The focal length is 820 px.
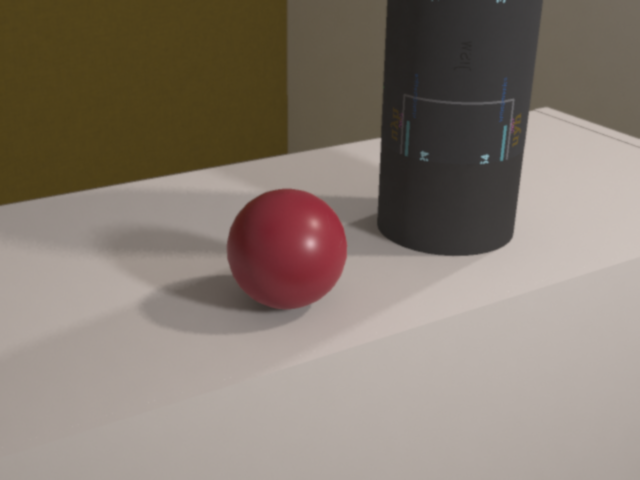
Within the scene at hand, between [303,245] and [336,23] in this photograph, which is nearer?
[303,245]

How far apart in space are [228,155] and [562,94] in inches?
58.66

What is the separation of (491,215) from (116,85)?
296.7cm

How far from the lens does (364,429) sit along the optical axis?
0.958 ft

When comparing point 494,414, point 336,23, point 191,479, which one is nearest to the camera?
point 191,479

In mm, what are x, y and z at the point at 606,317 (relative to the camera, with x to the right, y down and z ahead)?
(120, 32, 342)

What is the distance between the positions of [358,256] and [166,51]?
3111 millimetres

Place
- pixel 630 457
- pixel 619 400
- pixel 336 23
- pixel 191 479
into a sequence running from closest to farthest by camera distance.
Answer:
1. pixel 191 479
2. pixel 619 400
3. pixel 630 457
4. pixel 336 23

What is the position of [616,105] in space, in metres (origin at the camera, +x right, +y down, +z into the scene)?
(1.124, -0.510, 3.108)

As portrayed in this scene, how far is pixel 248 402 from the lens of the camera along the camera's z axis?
259mm

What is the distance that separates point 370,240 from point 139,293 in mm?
101

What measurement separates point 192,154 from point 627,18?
5.984ft

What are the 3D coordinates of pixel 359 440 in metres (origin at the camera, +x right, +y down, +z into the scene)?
(0.014, 0.072, 0.293)

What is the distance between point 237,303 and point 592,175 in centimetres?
21.9

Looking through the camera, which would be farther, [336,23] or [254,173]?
[336,23]

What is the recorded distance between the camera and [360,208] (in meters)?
0.380

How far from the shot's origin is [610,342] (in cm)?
35.1

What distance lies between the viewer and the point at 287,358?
0.876 ft

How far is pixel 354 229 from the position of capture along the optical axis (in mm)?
359

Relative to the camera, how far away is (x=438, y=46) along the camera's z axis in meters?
0.302

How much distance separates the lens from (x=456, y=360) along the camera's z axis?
0.996ft

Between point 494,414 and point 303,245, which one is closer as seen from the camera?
point 303,245

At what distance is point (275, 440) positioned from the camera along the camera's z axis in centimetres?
27.2
